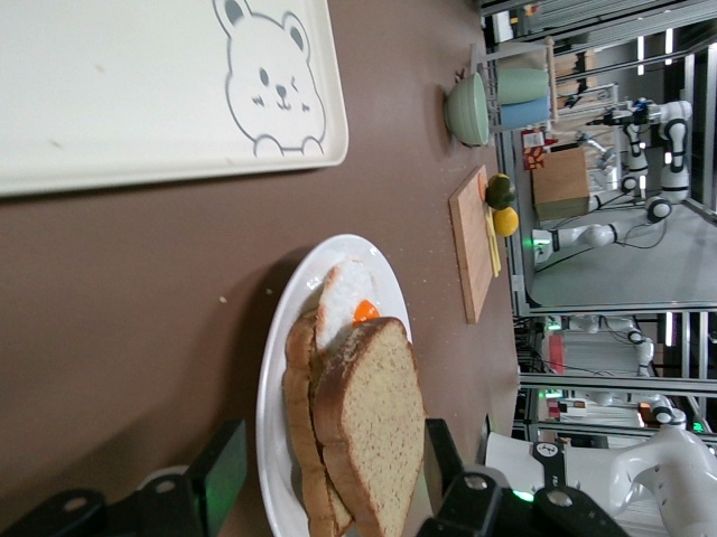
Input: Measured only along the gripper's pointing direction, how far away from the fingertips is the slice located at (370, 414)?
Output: Around 9.3 cm forward.
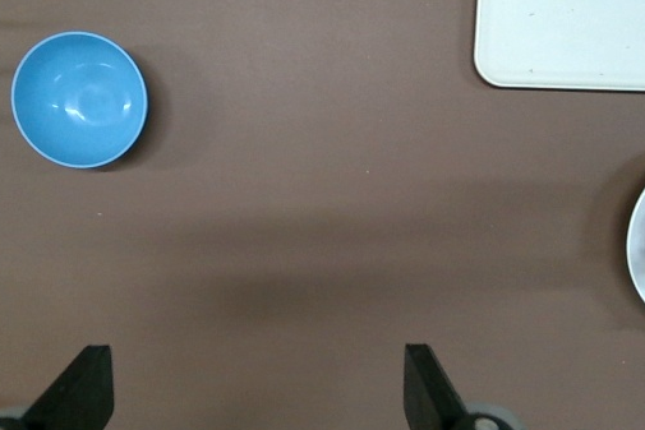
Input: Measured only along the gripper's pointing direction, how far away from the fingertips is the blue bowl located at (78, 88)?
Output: Around 37.3 cm forward.
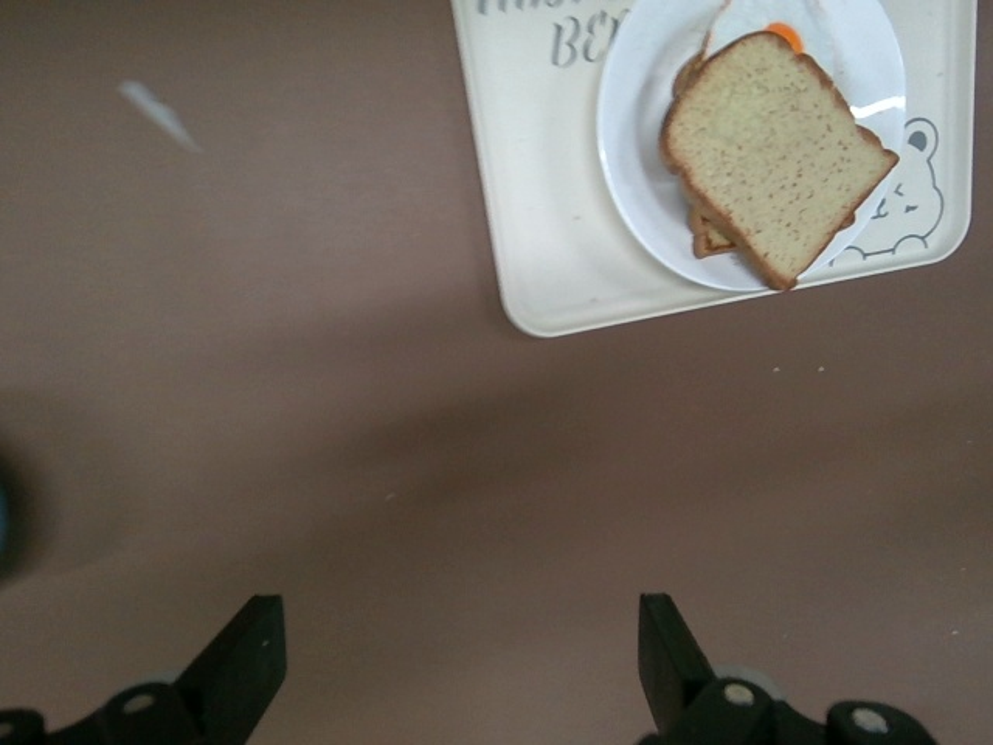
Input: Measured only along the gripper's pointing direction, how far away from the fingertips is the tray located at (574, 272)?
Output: Around 28.3 cm forward.
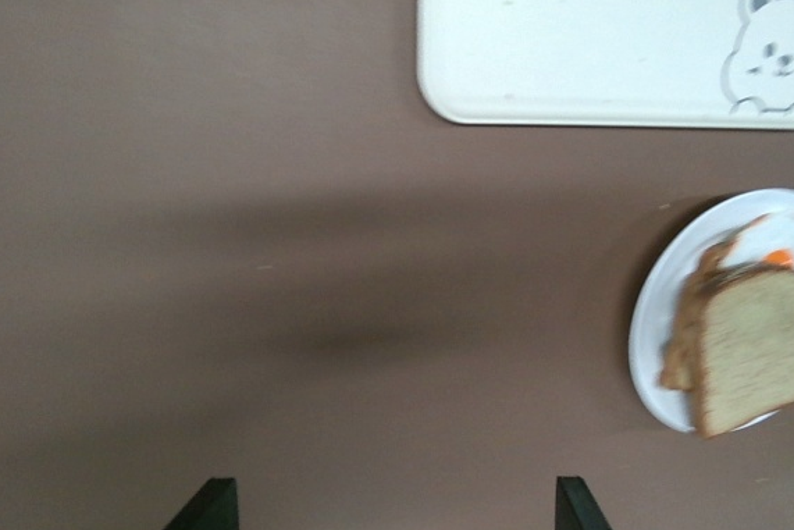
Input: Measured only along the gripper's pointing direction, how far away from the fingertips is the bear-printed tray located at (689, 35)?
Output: Around 26.1 cm forward.
